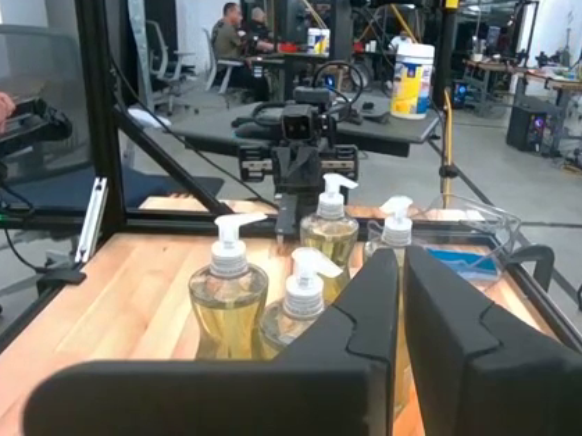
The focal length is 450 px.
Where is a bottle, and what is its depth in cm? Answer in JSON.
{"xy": [228, 285], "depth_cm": 34.9}
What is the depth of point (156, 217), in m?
0.881
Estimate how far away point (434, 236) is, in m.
0.911
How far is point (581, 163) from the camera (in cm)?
461.9
